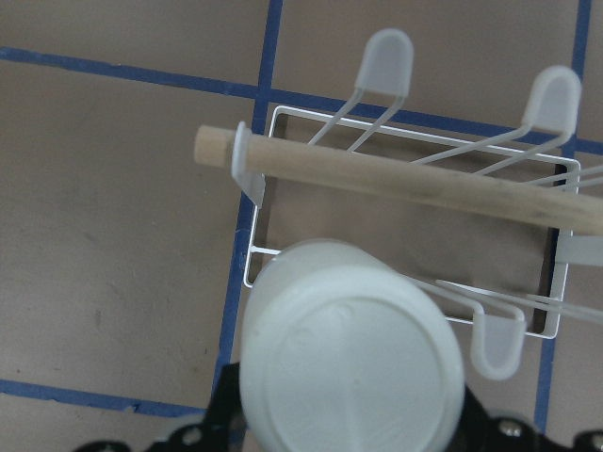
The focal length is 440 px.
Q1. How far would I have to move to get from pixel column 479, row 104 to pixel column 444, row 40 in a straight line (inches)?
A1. 2.2 inches

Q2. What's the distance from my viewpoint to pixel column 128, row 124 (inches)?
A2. 12.6 inches

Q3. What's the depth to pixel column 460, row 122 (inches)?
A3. 12.8 inches

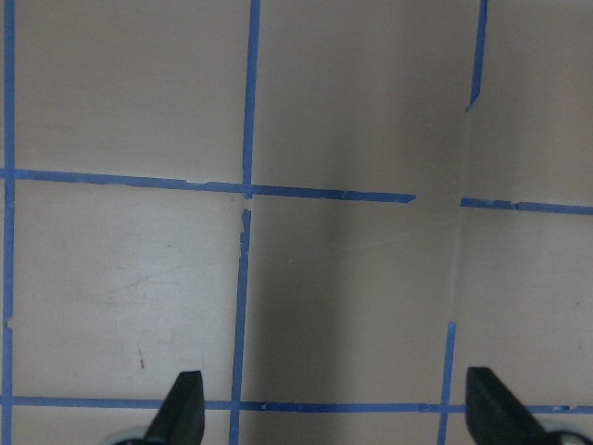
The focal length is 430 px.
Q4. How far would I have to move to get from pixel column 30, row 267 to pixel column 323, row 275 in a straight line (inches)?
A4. 12.1 inches

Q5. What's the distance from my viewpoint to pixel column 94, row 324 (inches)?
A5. 18.0 inches

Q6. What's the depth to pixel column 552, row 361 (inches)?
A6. 20.0 inches

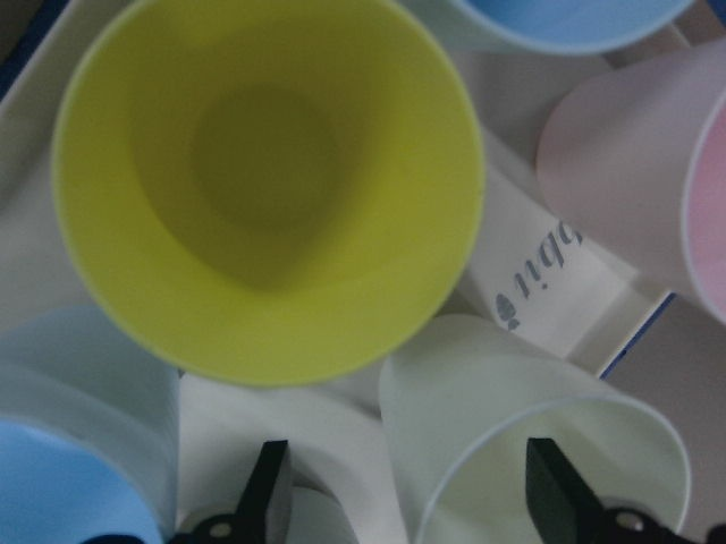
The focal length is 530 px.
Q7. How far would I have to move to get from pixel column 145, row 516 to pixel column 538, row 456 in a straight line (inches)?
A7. 4.5 inches

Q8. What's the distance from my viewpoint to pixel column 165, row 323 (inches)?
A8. 4.2 inches

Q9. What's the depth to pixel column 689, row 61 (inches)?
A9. 5.1 inches

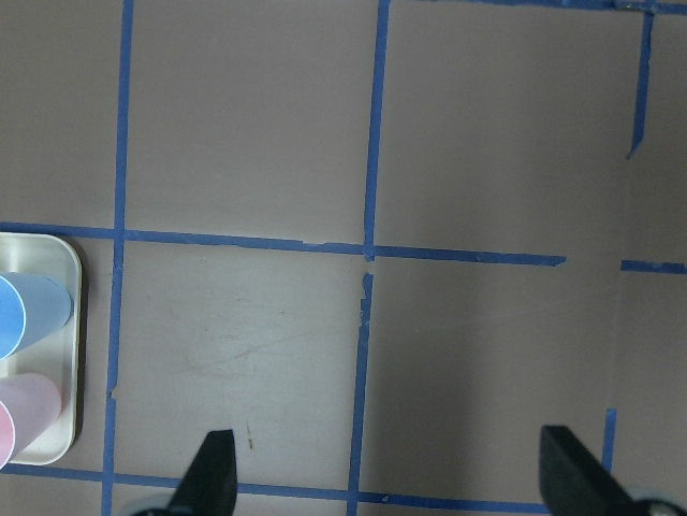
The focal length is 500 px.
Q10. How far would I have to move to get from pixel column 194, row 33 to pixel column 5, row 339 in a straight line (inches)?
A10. 12.5 inches

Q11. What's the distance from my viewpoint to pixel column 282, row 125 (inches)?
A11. 18.6 inches

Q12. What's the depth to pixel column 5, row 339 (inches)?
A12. 16.3 inches

